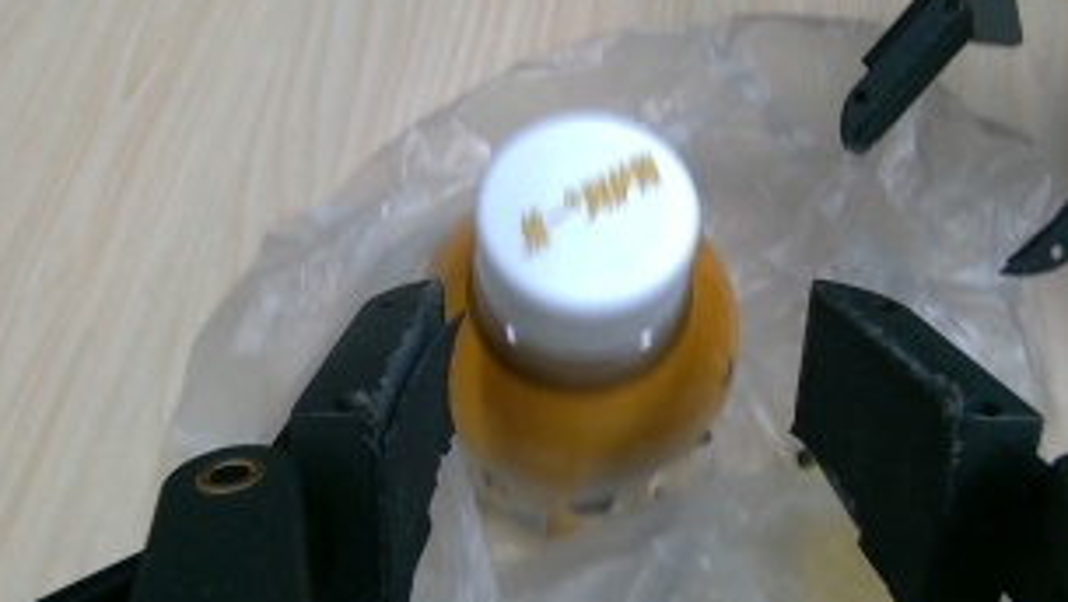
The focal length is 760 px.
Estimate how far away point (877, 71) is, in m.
0.181
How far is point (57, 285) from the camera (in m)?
0.272
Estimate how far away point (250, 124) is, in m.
0.299
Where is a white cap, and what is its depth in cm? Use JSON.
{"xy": [590, 197], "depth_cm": 9.7}
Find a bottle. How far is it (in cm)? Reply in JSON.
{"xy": [579, 267], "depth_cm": 9.4}
